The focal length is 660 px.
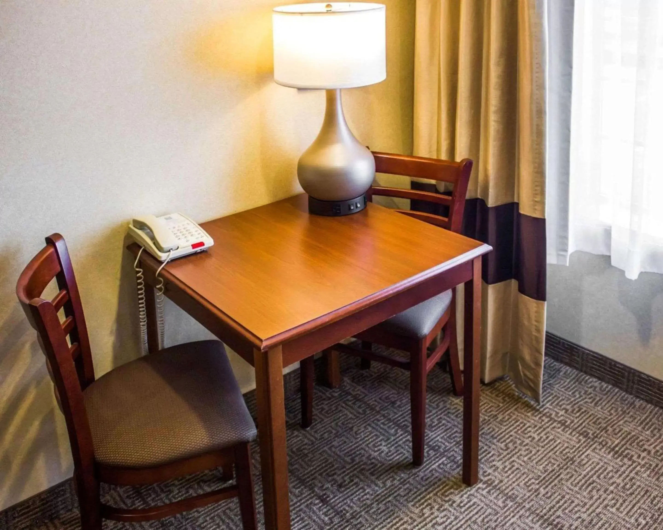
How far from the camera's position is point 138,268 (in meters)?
1.87

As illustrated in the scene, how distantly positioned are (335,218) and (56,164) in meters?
0.79

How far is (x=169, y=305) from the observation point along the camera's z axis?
2.09 m

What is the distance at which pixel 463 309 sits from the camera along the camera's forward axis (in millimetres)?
2459

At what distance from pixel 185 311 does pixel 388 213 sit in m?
0.71

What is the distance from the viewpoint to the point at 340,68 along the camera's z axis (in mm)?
1784

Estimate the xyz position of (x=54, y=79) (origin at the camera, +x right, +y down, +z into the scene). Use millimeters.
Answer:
(-696, -466, 1663)

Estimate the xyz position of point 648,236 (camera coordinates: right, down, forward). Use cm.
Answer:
(98, -9, 204)

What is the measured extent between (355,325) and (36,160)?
917 millimetres

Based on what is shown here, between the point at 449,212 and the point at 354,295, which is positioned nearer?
the point at 354,295

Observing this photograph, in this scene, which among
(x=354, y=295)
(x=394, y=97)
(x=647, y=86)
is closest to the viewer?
(x=354, y=295)

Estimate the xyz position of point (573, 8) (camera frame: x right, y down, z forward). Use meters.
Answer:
(0.70, -0.74, 1.91)

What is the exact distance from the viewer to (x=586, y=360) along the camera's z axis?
2.43 m

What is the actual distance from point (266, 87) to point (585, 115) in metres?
1.01

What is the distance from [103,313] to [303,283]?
692mm

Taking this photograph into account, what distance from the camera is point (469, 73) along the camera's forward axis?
7.01ft

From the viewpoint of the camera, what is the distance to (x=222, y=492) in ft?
5.23

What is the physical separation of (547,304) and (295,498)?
118 cm

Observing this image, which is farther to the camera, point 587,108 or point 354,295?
point 587,108

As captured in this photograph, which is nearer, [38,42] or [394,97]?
[38,42]

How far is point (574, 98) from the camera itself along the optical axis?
6.81 ft

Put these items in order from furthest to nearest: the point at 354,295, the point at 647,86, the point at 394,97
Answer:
the point at 394,97
the point at 647,86
the point at 354,295

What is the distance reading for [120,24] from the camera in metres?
1.72
